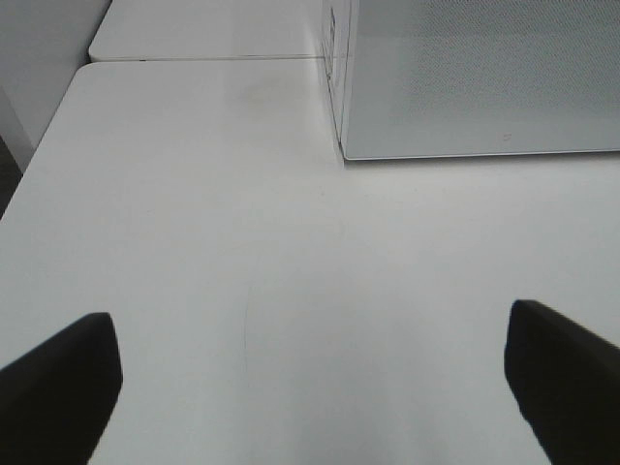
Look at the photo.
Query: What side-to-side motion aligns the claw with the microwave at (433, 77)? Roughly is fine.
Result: right 127 mm
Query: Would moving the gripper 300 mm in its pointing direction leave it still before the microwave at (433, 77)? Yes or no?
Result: yes
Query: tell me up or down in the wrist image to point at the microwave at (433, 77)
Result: up
